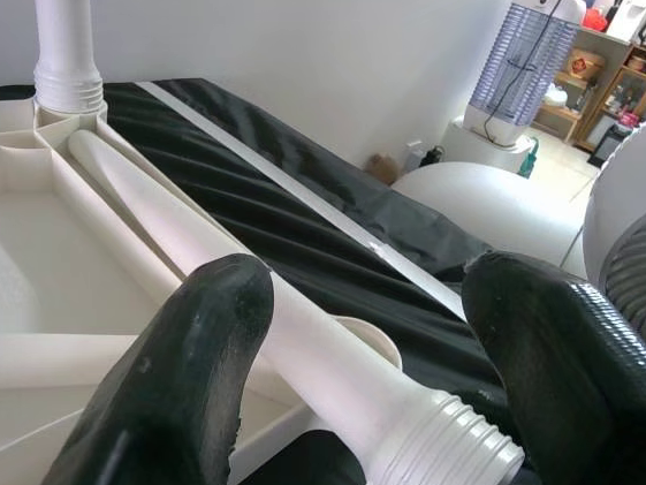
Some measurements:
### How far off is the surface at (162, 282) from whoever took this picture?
Close to 23.7 centimeters.

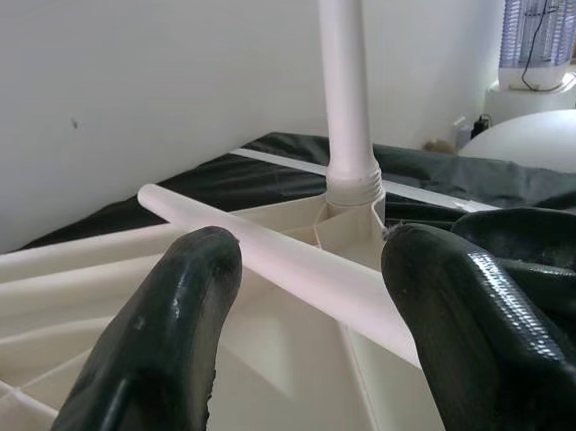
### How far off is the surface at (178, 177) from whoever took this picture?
Close to 56.2 centimeters.

